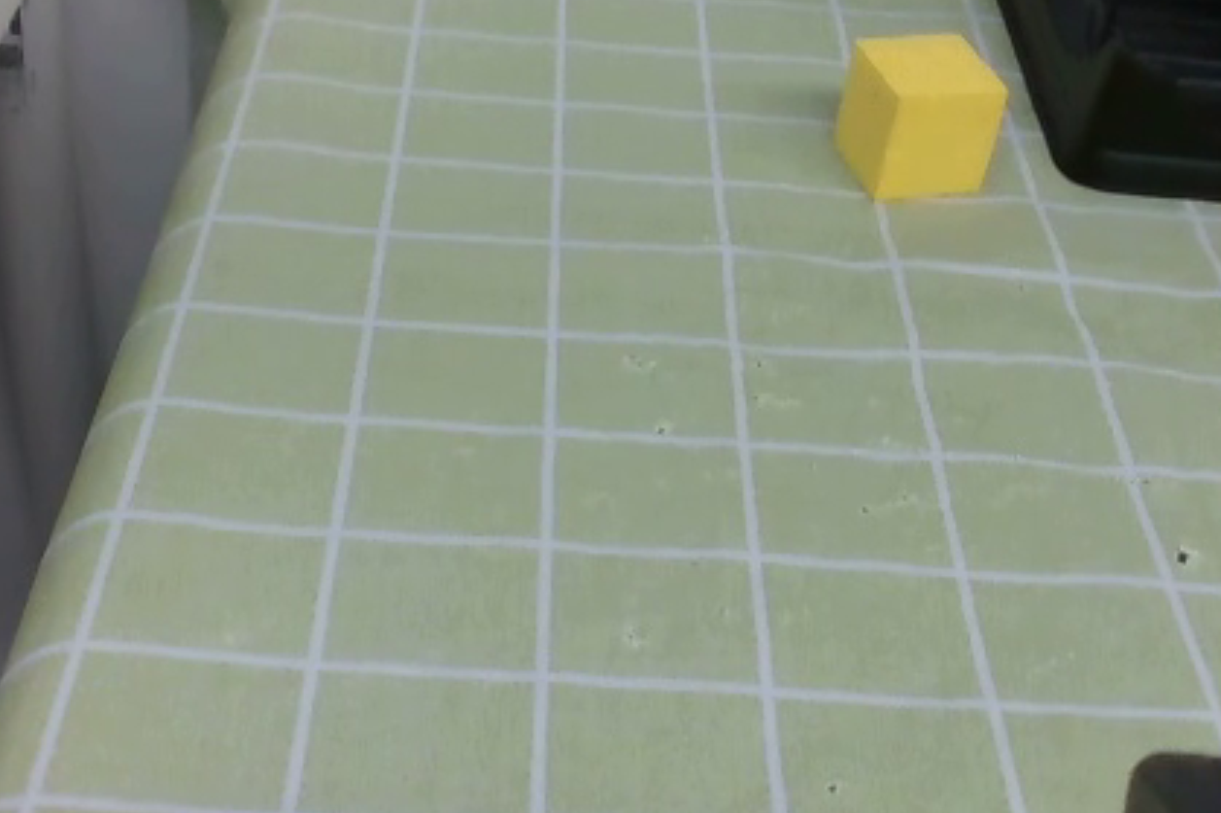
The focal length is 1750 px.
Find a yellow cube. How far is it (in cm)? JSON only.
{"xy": [922, 106], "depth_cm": 52.8}
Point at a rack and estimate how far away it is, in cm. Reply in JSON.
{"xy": [1196, 65], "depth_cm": 54.2}
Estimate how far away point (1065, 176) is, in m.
0.56
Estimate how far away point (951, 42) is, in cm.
55.4
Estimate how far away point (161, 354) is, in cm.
46.6
